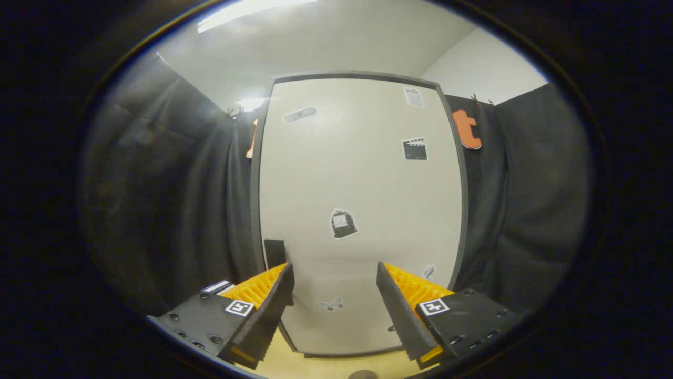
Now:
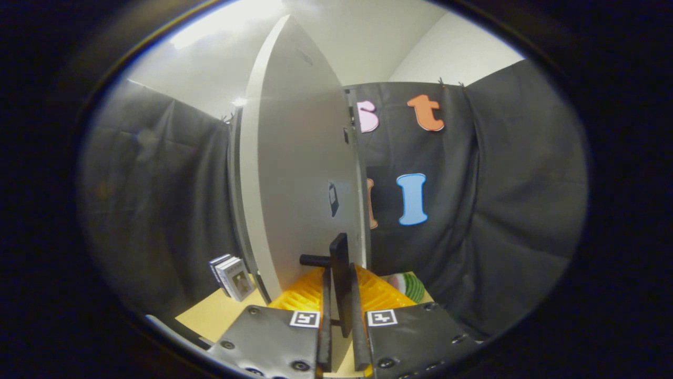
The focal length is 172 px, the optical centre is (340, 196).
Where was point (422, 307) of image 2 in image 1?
on the gripper
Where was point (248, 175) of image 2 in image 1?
moved
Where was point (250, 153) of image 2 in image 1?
moved
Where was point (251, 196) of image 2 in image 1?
moved
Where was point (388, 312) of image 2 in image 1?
on the gripper
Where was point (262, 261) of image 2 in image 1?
moved
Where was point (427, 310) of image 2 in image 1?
on the gripper
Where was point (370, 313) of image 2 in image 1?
on the gripper
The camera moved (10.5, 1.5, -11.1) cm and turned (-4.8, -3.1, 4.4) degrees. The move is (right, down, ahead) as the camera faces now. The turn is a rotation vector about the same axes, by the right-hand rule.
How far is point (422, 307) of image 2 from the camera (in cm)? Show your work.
In image 1: it moves with the camera, so can't triangulate
Depth ≈ 6.0 cm
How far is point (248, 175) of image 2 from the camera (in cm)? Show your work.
In image 1: it moved, so can't triangulate
Depth ≈ 9.2 cm
